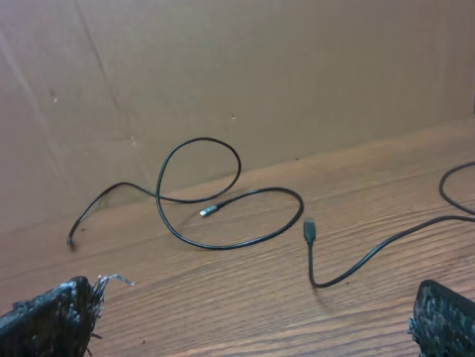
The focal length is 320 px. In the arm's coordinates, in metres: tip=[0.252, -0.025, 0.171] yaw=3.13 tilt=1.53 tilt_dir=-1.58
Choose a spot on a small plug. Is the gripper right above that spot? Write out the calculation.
Small plug: at (308, 230)
Spot straight below the gripper: below the picture
Error right in the picture: about 0.020 m
Error up in the picture: about 0.273 m
Picture right, in the arm's axes = (cos(yaw), sin(yaw)) = (cos(3.13), sin(3.13)) = (-1.000, 0.012)
Picture up, in the arm's axes = (-sin(yaw), cos(yaw)) = (-0.012, -1.000)
Move = error right * picture right + error up * picture up = 0.020 * (-1.000, 0.012) + 0.273 * (-0.012, -1.000) = (-0.023, -0.273) m
New position = tip + move = (0.252, -0.025) + (-0.023, -0.273) = (0.229, -0.298) m
Length of the move = sqrt((-0.023)^2 + (-0.273)^2) = 0.274 m
Lined up (within 0.02 m)? 0.274 >= 0.02, so no
